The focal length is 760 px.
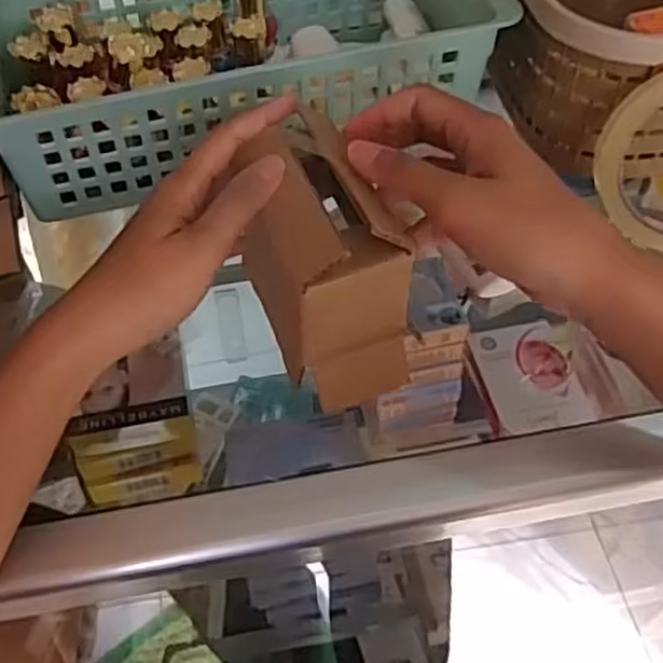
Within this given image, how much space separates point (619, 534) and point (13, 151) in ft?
3.99

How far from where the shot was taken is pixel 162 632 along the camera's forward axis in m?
1.24

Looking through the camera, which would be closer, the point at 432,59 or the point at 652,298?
the point at 652,298

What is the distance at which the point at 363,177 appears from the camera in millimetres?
327

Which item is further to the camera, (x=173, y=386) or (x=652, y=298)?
(x=173, y=386)

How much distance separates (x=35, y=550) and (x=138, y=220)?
0.28 metres

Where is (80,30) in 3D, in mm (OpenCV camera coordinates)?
(-159, -190, 451)

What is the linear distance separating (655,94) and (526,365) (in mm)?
275

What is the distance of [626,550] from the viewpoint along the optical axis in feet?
4.34

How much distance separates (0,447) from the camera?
0.29 m

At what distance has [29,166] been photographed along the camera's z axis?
39.5 cm

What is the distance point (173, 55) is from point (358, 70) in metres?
0.12

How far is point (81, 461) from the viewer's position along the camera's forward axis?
529mm

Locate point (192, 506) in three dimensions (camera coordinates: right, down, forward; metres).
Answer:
(-0.104, 0.127, 0.559)

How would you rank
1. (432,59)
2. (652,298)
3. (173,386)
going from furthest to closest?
1. (173,386)
2. (432,59)
3. (652,298)

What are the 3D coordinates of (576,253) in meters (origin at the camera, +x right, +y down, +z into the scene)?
(0.091, -0.030, 0.295)

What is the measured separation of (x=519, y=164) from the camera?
12.13 inches

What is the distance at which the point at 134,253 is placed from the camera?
31.2 cm

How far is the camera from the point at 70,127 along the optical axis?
38.3 centimetres

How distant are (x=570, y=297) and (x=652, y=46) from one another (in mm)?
158

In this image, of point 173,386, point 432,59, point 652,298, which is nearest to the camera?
point 652,298

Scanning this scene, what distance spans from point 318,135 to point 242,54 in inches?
6.09
